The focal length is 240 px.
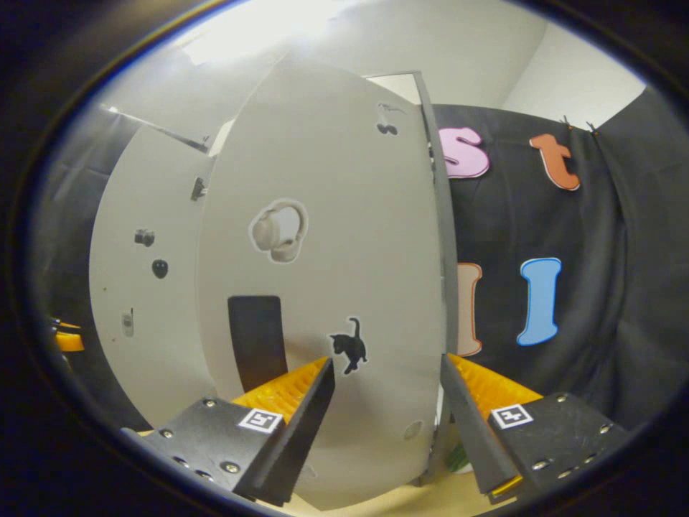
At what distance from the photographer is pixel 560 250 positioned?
0.48m

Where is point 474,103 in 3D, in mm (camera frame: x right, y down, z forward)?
(1131, -1714, 1463)

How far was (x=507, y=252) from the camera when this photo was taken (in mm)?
541

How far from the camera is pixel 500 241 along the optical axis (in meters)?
0.55

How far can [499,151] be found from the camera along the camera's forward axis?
22.18 inches

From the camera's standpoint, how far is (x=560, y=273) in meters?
0.48

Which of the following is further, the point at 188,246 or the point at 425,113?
the point at 188,246

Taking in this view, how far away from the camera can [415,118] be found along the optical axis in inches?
11.26

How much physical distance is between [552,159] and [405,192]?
77.3cm

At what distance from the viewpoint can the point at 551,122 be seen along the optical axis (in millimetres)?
496

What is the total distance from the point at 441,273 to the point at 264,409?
0.24 metres

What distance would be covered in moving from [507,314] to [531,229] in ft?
1.00

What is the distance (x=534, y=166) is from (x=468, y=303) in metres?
0.58

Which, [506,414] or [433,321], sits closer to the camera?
[506,414]

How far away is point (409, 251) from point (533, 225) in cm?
58.0

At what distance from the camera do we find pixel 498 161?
1.844 ft

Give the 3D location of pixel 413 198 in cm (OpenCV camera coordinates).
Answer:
(7.7, -7.9, 24.9)

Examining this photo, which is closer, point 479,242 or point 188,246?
point 188,246

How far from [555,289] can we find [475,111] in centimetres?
78.8

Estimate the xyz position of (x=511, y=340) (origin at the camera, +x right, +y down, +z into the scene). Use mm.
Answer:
(493, 286, 518)

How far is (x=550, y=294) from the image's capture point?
0.48 meters

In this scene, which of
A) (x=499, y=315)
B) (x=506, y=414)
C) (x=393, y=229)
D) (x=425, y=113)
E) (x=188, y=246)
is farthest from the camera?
(x=499, y=315)

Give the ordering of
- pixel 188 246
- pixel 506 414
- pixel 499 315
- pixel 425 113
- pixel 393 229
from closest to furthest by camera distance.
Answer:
pixel 506 414
pixel 393 229
pixel 425 113
pixel 188 246
pixel 499 315
